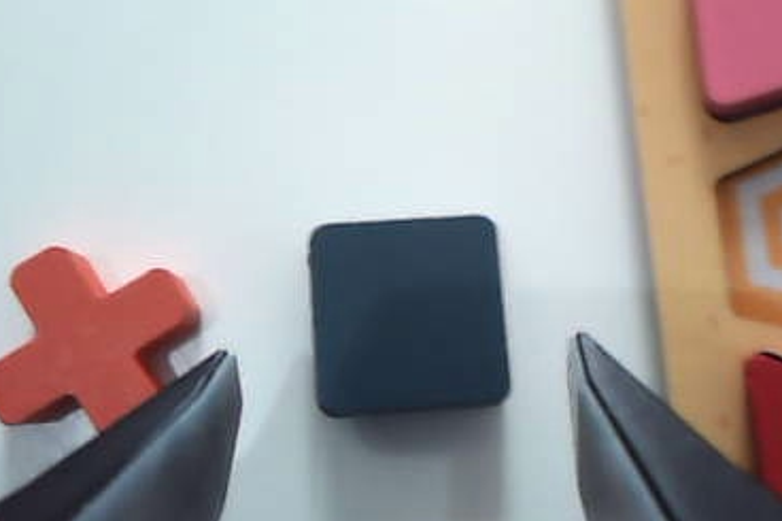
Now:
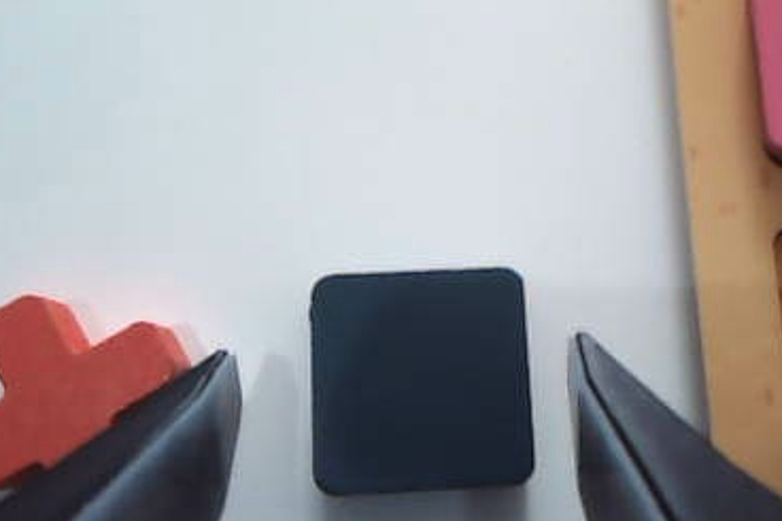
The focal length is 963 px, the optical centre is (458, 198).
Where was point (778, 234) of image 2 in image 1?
[719, 182]
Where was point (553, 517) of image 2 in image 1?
[528, 429]
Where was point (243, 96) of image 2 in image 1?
[237, 69]
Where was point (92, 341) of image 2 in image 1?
[112, 288]
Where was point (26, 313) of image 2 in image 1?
[52, 263]
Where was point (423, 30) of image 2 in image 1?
[399, 7]
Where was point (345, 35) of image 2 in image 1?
[328, 12]
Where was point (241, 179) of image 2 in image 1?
[237, 144]
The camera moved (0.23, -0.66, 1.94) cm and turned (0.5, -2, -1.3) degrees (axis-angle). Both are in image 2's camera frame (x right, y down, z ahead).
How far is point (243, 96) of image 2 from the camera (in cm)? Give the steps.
In image 1: (237, 69)
Lens distortion: small
Corrected for the turn = (237, 69) rotated by (-0.5, 2, 1.3) degrees = (275, 74)
Shift in x = 275 − 243 = 32 px
Pixels from centre = 275 − 458 = -183 px
Depth = (focal length × move right − pixels from centre × move ahead) ÷ shift = (963 × 0.23 − (-183) × 1.94) ÷ 32 = (221.49 − (-355.02)) ÷ 32 = 576.51 ÷ 32 = 18.0 cm
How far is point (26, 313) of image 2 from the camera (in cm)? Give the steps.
In image 1: (52, 263)
Lens distortion: small
Corrected for the turn = (52, 263) rotated by (-0.5, 2, 1.3) degrees = (89, 262)
Shift in x = 89 − 26 = 63 px
Pixels from centre = 89 − 458 = -369 px
Depth = (focal length × move right − pixels from centre × move ahead) ÷ shift = (963 × 0.23 − (-369) × 1.94) ÷ 63 = (221.49 − (-715.86)) ÷ 63 = 937.35 ÷ 63 = 14.9 cm
